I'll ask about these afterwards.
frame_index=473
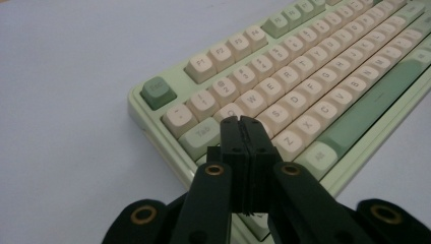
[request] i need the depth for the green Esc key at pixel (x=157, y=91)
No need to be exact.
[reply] 15 centimeters
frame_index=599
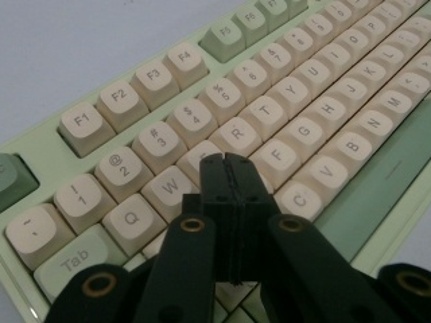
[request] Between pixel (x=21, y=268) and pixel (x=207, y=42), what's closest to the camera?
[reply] pixel (x=21, y=268)
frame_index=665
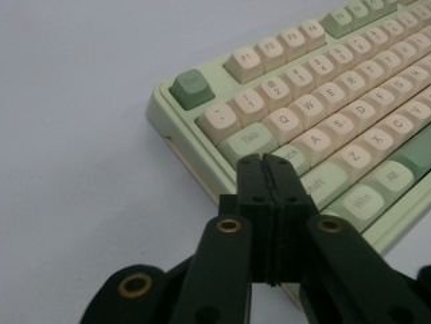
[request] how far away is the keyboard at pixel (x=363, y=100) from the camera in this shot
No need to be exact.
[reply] 17 centimeters
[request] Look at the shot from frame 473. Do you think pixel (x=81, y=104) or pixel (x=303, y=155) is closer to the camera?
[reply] pixel (x=303, y=155)
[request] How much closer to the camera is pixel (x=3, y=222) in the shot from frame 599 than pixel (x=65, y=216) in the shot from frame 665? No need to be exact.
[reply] 5 centimeters
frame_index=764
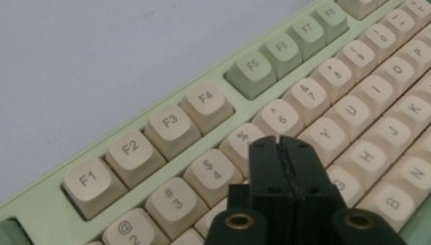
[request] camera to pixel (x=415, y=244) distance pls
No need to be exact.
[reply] 12 centimeters
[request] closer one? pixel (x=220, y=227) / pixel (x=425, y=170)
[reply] pixel (x=220, y=227)
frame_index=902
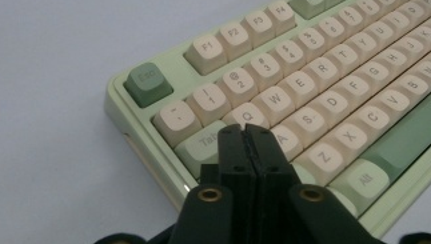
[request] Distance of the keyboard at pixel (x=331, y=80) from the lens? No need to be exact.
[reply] 16 centimeters
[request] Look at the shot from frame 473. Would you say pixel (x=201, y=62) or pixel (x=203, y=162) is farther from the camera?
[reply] pixel (x=201, y=62)
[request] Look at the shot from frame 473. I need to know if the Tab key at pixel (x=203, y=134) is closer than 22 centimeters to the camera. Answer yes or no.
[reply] yes
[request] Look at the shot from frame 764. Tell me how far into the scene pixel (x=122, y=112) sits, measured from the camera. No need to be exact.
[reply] 20 centimeters
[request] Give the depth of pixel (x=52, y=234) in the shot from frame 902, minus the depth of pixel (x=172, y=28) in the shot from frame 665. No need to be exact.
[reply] -12 centimeters
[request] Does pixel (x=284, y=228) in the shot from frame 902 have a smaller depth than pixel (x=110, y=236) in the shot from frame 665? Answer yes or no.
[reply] yes
